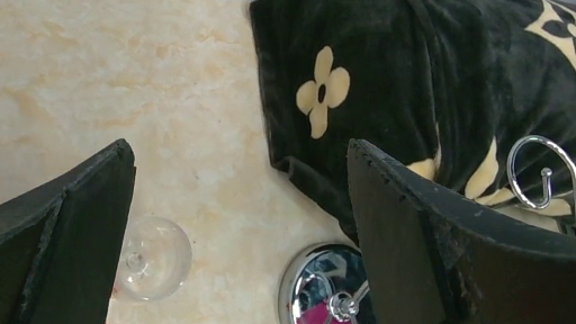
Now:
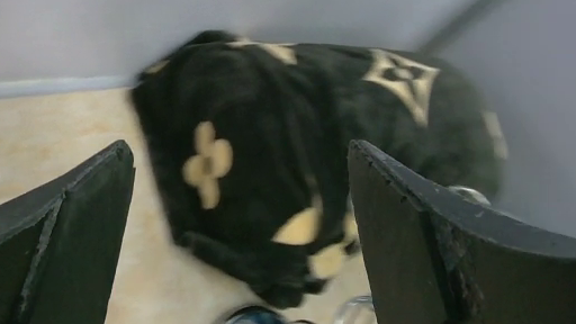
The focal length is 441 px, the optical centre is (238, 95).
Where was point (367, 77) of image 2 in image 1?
[527, 26]
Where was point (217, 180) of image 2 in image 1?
[328, 110]
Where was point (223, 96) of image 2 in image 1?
[352, 21]
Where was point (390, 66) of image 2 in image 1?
[556, 19]
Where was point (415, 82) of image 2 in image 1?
out of view
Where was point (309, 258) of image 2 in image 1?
hidden
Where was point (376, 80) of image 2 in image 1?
[536, 31]
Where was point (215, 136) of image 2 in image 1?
[332, 64]
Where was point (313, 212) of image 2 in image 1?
[432, 164]
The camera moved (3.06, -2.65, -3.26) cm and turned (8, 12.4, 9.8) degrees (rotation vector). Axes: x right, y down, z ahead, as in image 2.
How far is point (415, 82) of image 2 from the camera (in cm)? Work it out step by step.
Same point in image 1: out of view, so can't triangulate
Depth by eye: about 67.7 cm
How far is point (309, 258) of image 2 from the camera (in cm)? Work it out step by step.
Same point in image 1: hidden, so can't triangulate
Depth by eye: about 54.6 cm
